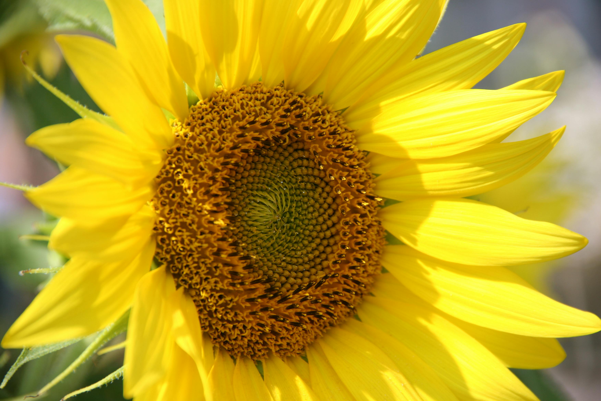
For the log: distance between the green sepal at (70, 100) and the elongated yellow petal at (477, 232)? Reply in plain English. The elongated yellow petal at (477, 232) lies at a distance from the green sepal at (70, 100) of about 14.6 centimetres.
Under 8 centimetres from the camera, the green sepal at (70, 100)? no
What is the true 3D distance from pixel (437, 71) to pixel (422, 156)? Reply in plain English. The vector from pixel (437, 71) to pixel (422, 156) has a length of 3.1 centimetres.
